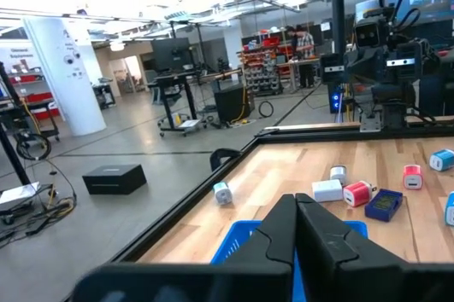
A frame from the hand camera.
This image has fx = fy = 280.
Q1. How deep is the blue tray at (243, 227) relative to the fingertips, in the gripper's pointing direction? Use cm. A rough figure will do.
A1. 19cm

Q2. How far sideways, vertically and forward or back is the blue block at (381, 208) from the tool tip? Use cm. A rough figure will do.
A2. Right 15cm, down 15cm, forward 25cm

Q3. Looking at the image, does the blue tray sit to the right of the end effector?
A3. Nope

